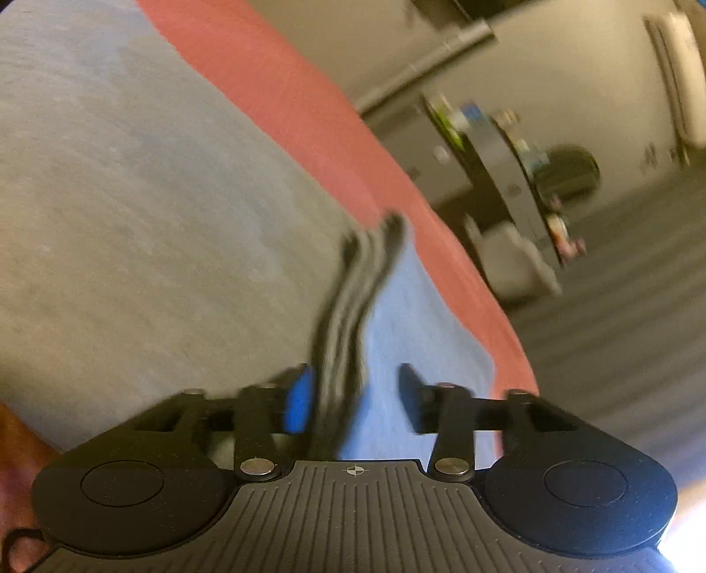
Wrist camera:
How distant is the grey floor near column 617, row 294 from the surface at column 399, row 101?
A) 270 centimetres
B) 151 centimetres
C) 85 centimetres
B
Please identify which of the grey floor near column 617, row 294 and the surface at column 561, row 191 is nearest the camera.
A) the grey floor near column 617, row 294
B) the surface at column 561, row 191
A
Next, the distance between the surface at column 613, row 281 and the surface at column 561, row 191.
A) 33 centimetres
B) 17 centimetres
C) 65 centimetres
C
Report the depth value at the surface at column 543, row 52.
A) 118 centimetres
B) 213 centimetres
A
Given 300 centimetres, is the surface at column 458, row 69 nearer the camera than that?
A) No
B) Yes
B
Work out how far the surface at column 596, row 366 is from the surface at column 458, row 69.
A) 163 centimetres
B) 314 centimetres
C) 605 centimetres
A
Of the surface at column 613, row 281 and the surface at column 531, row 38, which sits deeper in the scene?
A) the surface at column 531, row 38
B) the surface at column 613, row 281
B
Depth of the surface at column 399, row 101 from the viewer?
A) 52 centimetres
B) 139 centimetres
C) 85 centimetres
B
